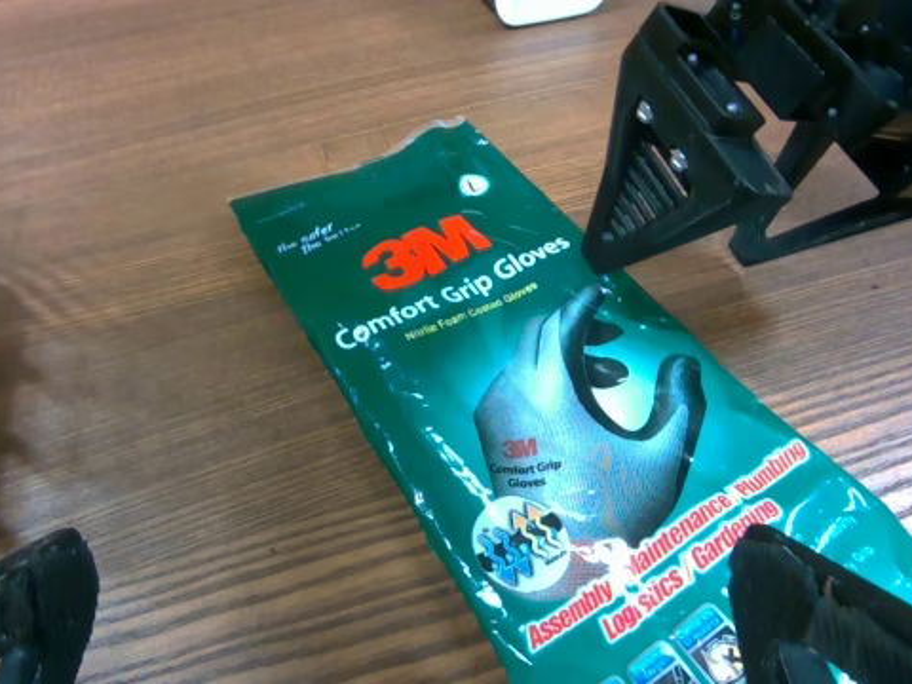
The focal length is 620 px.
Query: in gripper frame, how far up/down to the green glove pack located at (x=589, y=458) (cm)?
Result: 5.9 cm down
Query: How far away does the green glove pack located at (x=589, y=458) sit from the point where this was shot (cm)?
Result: 21.6 cm
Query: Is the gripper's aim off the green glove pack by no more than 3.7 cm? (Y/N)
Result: N
